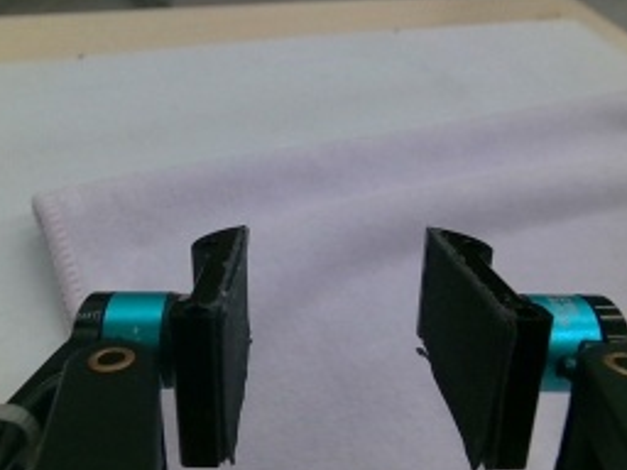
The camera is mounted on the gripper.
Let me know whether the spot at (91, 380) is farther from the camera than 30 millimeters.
yep

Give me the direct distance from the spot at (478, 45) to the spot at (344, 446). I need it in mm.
309 millimeters

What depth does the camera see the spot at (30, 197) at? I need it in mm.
188 millimeters

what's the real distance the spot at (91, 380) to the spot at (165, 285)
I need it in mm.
119 millimeters

